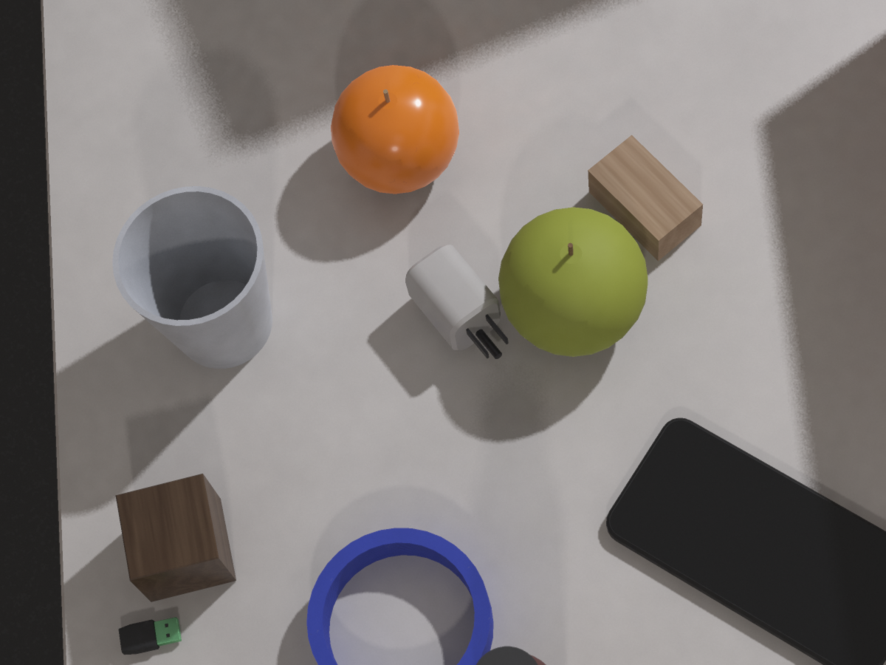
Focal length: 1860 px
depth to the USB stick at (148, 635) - 0.948 m.
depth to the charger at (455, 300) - 0.969 m.
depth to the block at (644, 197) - 0.993 m.
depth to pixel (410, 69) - 1.005 m.
